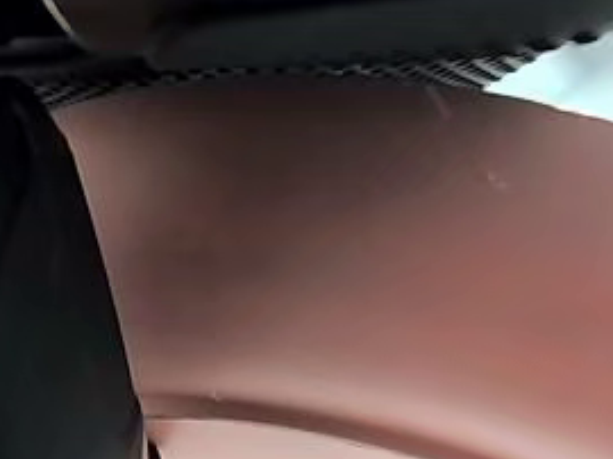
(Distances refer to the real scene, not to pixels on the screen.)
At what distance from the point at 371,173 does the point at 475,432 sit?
0.115ft

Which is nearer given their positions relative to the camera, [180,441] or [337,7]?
[337,7]

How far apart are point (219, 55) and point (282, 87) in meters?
0.017

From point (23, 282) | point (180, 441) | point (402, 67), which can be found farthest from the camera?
point (180, 441)

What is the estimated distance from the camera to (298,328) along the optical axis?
8.3cm

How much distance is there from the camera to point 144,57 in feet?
0.229

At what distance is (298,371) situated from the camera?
84 millimetres

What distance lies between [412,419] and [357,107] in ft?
0.126

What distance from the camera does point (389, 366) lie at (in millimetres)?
84

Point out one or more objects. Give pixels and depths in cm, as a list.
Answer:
- pink plate [468, 351]: 8.4 cm

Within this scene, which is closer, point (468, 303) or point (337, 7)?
point (337, 7)

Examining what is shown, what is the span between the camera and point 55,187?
0.062 metres

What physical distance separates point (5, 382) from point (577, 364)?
2.64 inches

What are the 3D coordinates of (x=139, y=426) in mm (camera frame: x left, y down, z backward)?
(20, 24, -80)

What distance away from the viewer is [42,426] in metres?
0.057

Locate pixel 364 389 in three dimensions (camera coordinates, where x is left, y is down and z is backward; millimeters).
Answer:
(-7, 20, -84)

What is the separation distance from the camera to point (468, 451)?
8.8 centimetres

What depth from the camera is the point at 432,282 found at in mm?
83
